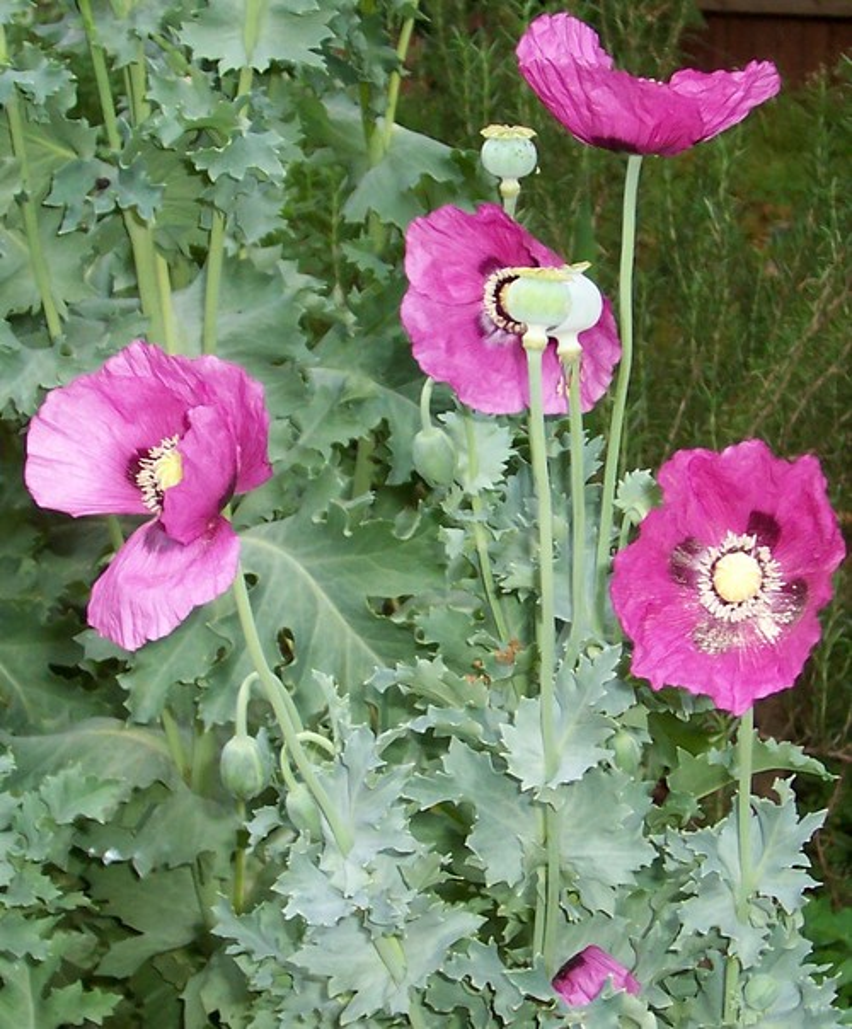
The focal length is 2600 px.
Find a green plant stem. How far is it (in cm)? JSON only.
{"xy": [544, 629], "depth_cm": 96.5}
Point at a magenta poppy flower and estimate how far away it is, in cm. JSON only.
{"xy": [154, 474], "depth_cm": 97.8}
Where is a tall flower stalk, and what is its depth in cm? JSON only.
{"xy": [622, 379], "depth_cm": 103.1}
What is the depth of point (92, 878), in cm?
145.9
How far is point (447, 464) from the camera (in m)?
1.118
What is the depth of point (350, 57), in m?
1.451
